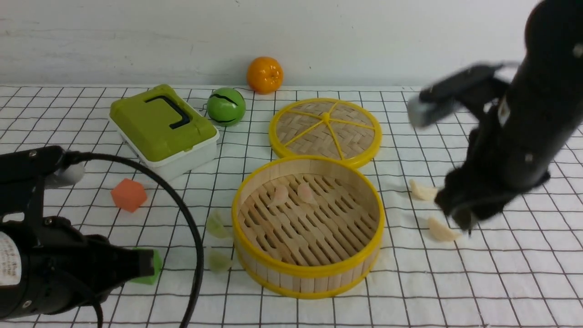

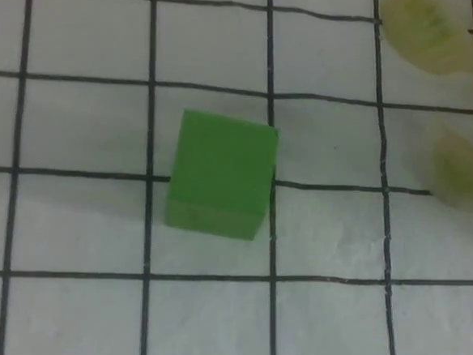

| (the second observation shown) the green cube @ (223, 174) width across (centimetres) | 3.4 |
